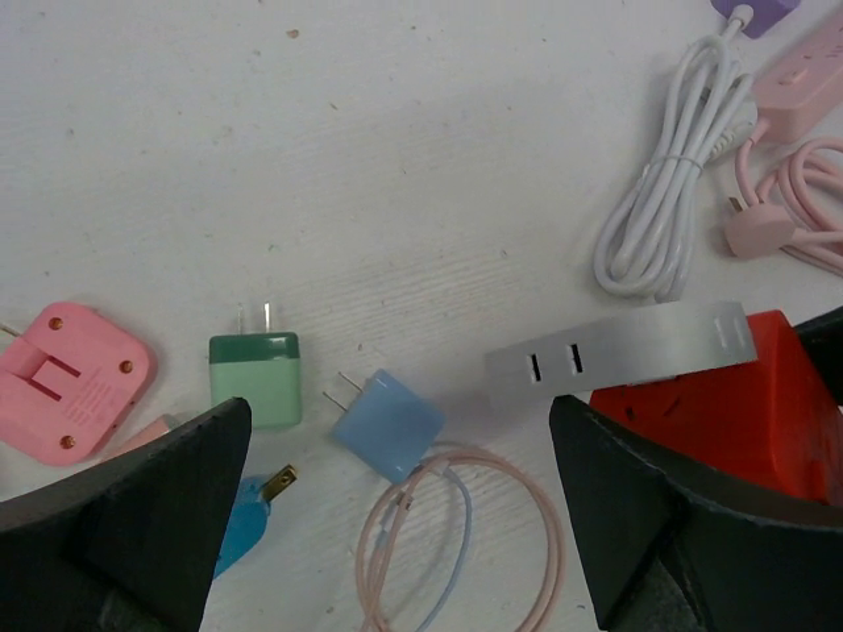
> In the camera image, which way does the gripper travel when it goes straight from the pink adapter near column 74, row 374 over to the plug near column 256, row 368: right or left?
Right
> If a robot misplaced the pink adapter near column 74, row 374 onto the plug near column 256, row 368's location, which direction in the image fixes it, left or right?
Left
